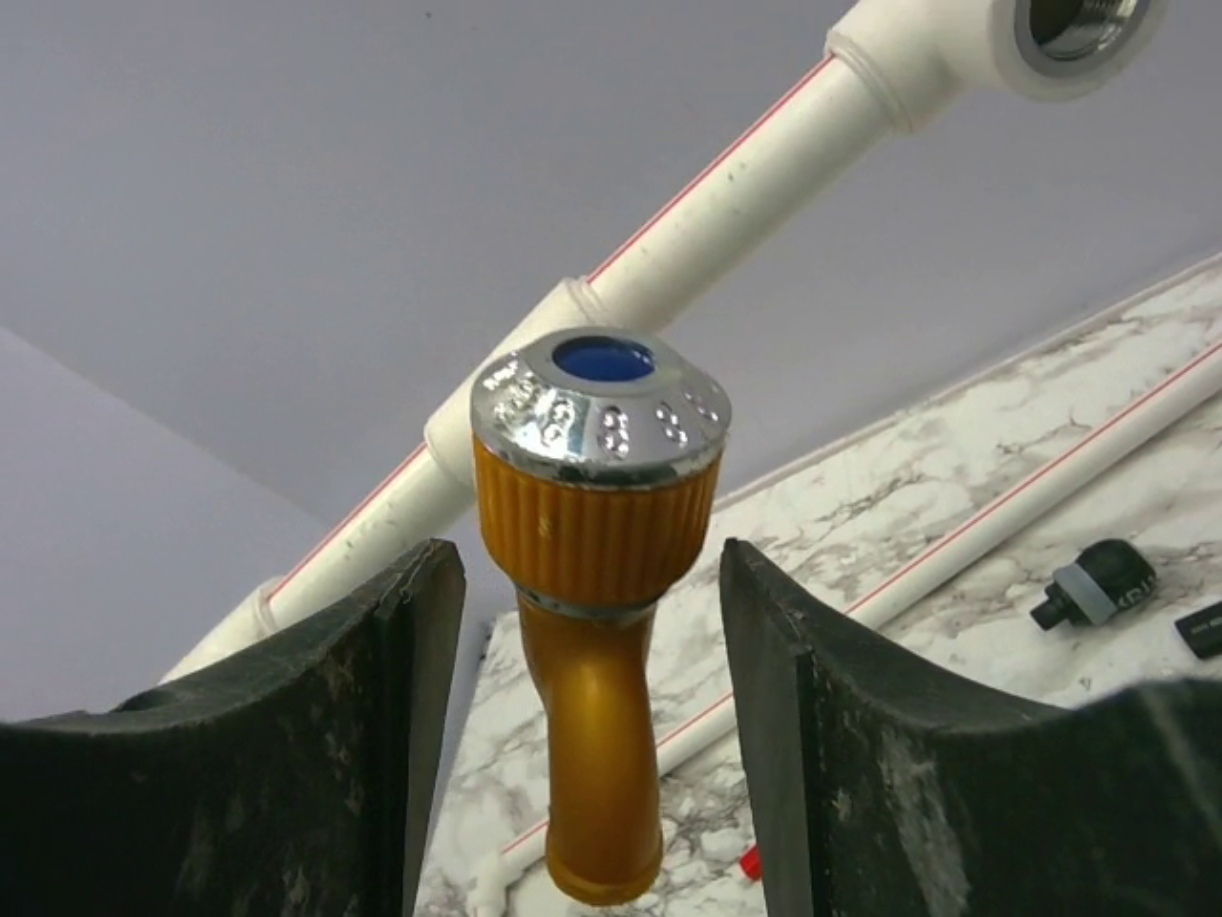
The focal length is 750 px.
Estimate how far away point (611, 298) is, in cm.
19.8
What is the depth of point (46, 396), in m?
0.744
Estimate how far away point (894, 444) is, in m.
0.658
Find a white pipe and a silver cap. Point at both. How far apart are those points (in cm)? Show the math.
White pipe: at (1194, 383), depth ≈ 48.3 cm
Silver cap: at (592, 405), depth ≈ 10.7 cm
Gap in the image plane ≈ 38.3 cm
Depth gap = 48.3 − 10.7 = 37.6 cm
Total distance = √(gap in the image plane² + depth gap²) = √(38.3² + 37.6²) = 53.7 cm
